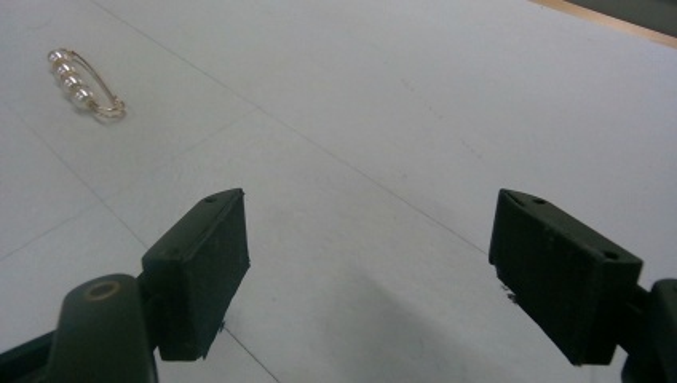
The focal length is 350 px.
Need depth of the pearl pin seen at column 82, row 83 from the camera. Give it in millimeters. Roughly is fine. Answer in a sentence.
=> The camera depth at the pearl pin seen at column 82, row 83 is 193 millimetres.
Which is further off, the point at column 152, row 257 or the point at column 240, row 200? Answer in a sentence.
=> Comparing the point at column 240, row 200 and the point at column 152, row 257, the more distant object is the point at column 240, row 200.
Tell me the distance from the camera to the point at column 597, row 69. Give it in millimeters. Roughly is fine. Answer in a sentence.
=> The distance between the lens and the point at column 597, row 69 is 272 millimetres.
